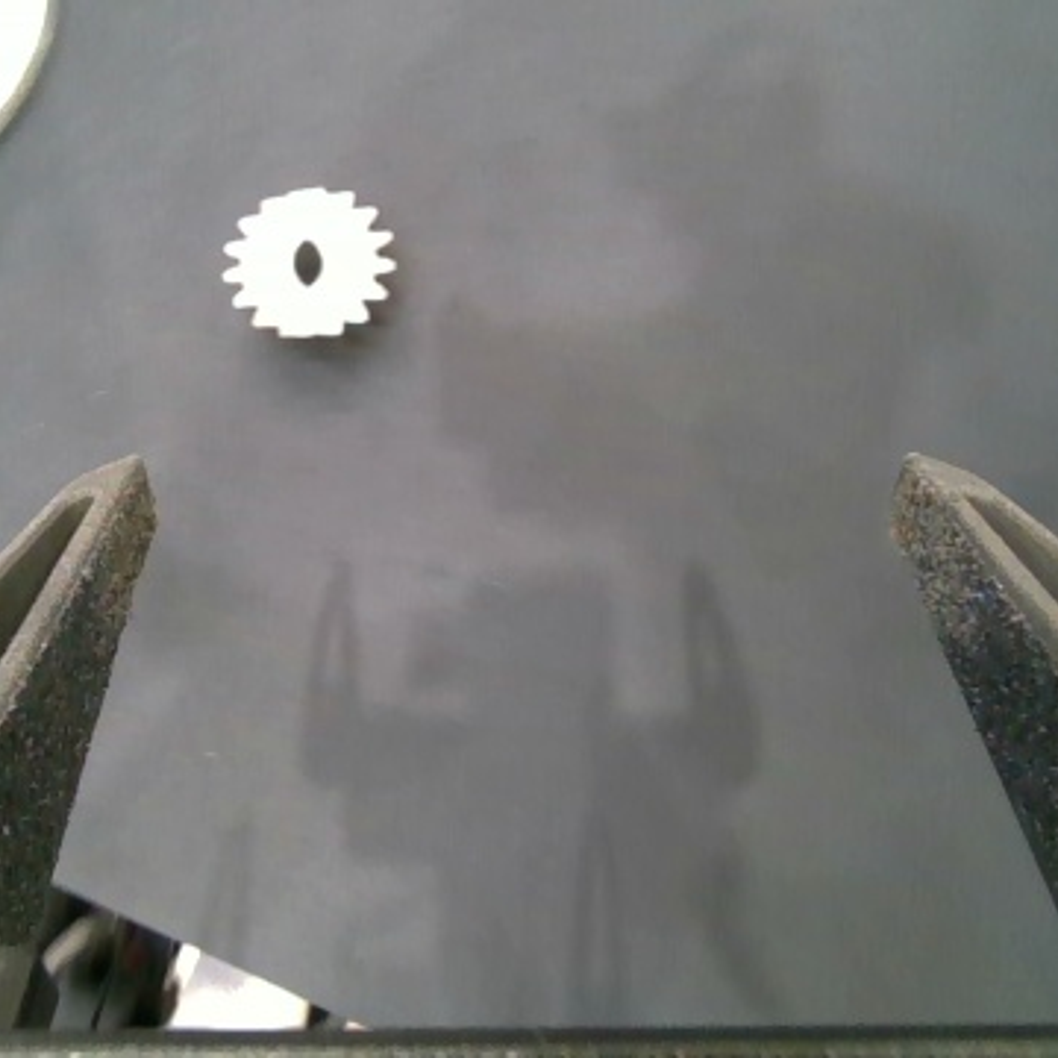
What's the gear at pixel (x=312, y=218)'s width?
Best guess: 4.3 centimetres.
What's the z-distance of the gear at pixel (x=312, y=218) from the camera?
About 26.5 centimetres.
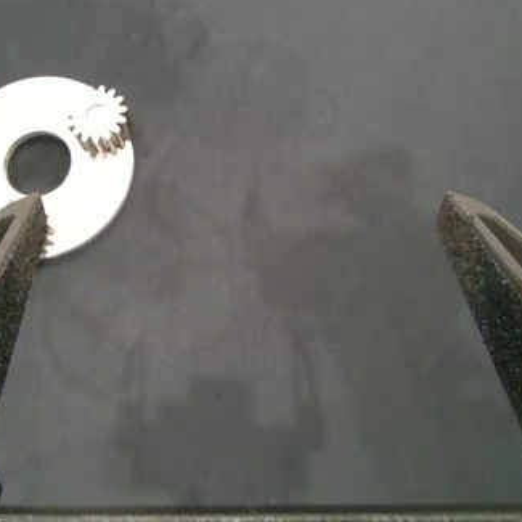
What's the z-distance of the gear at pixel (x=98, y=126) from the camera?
About 36.3 centimetres.
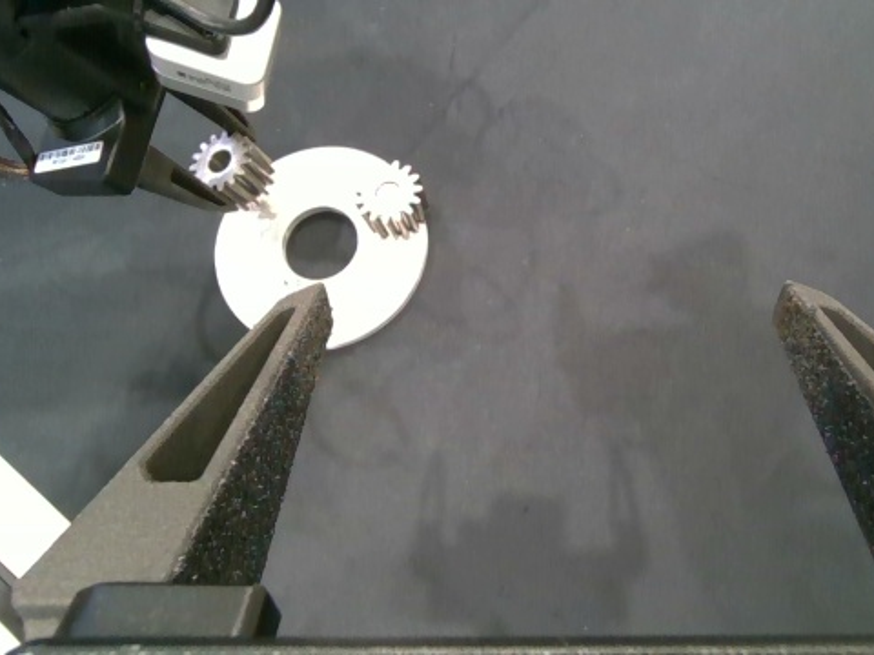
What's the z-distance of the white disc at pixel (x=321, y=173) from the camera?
About 39.4 centimetres.
